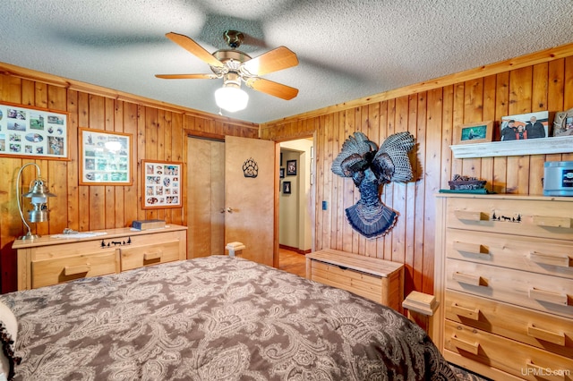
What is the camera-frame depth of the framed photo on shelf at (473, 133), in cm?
212.0
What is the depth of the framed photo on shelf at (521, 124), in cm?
193.2
